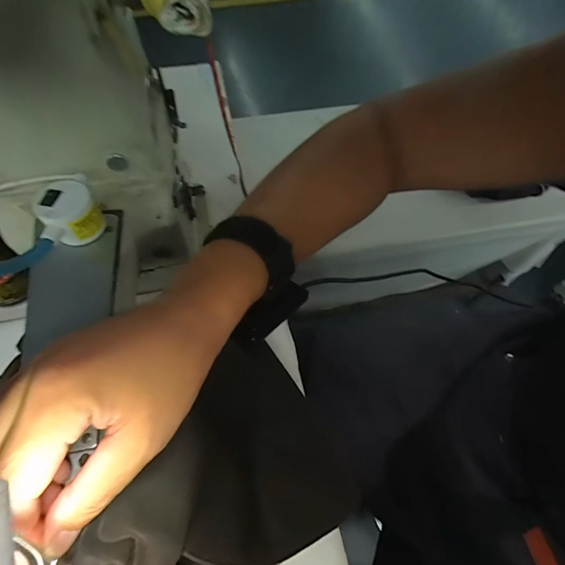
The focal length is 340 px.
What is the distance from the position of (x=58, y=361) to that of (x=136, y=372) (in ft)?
0.104

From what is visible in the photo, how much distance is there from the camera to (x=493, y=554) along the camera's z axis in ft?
1.196

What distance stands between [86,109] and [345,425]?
1.474 feet

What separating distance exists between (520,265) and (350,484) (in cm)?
93.8

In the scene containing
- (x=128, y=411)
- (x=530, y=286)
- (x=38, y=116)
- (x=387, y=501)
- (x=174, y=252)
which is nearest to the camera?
(x=128, y=411)

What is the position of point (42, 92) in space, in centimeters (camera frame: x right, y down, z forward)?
(-15.8, -12.5, 22.3)

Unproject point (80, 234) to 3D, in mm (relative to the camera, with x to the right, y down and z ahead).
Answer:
(-143, -34, 239)

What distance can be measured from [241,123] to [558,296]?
4.058ft

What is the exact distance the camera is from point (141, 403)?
15.9 centimetres

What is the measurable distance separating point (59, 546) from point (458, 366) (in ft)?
1.454

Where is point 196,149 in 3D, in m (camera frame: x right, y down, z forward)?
(-0.183, -0.281, 0.716)

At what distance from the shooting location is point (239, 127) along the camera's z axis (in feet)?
2.885

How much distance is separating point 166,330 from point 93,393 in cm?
4.2

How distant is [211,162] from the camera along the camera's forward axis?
2.444ft

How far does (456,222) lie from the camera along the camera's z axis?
692 millimetres

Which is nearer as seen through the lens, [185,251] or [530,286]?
[185,251]

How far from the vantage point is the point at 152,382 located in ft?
0.533

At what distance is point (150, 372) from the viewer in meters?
0.162

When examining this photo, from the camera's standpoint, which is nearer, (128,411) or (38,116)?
(128,411)

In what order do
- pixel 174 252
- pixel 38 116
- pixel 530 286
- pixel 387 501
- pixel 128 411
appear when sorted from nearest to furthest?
pixel 128 411, pixel 38 116, pixel 174 252, pixel 387 501, pixel 530 286

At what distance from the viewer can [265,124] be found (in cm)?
84.9

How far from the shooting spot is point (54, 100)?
228mm
